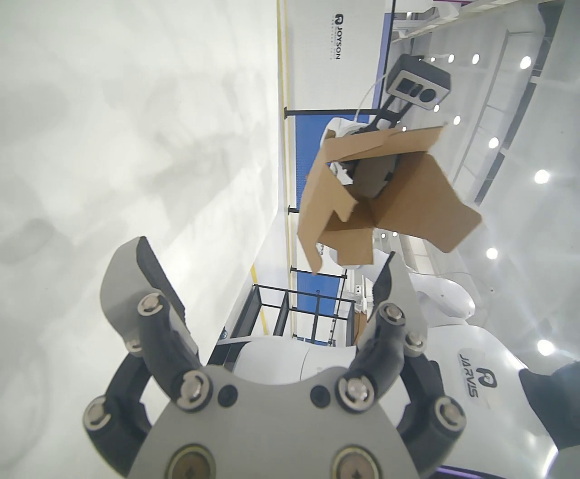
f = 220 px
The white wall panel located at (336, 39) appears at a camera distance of 213.2 cm.
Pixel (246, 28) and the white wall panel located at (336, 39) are 259.1 cm apart.
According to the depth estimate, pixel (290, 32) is 221.6 cm from the camera.
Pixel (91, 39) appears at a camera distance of 13.2 cm.
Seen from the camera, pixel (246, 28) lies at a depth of 34.2 cm.
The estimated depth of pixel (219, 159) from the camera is 33.0 cm.
